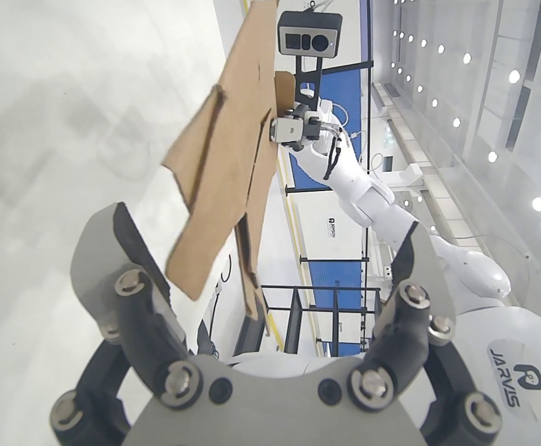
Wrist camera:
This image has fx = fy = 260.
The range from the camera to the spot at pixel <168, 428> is 0.05 m.
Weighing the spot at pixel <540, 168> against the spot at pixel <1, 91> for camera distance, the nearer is the spot at pixel <1, 91>.
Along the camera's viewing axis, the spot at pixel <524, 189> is 3.47 m out.
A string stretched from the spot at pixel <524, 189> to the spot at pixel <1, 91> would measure 5.15 m.
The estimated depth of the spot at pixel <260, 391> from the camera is 0.06 m.
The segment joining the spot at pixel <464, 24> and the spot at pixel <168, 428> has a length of 6.36 m.
